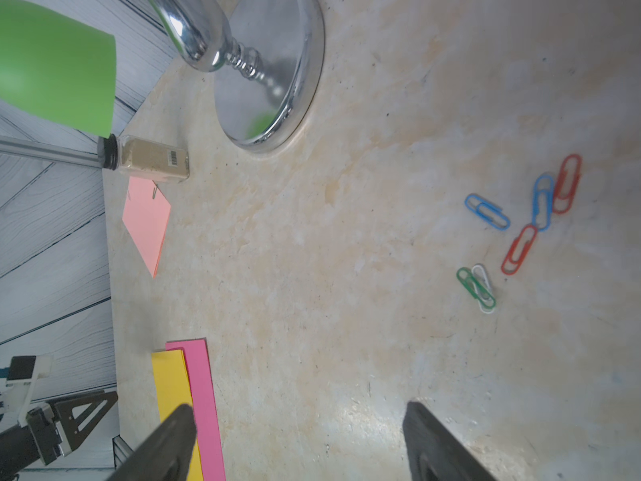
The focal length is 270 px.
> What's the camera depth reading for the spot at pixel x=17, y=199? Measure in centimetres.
About 57.9 centimeters
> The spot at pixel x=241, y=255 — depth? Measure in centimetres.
About 32.0 centimeters
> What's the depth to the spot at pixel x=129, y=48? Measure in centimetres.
About 42.8 centimeters
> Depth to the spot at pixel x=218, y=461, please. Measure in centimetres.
About 35.5 centimeters
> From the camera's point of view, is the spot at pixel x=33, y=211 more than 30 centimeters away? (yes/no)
Yes
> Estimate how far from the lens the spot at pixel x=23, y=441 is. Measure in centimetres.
About 30.4 centimeters
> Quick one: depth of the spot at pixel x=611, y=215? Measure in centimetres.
About 14.1 centimeters
